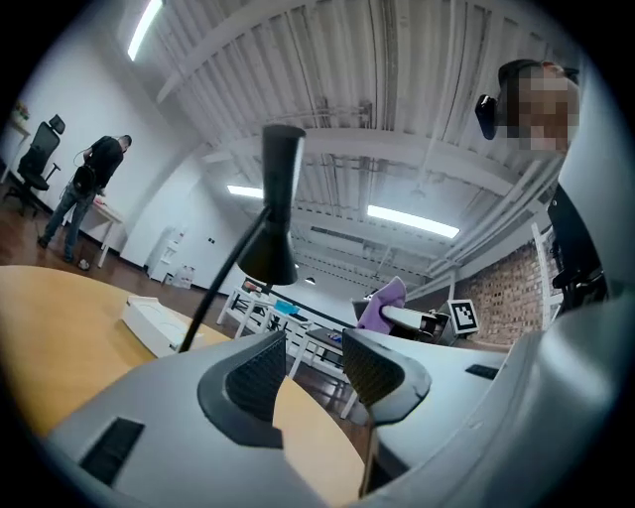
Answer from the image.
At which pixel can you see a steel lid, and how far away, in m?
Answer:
Not in the image.
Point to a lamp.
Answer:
(270,213)
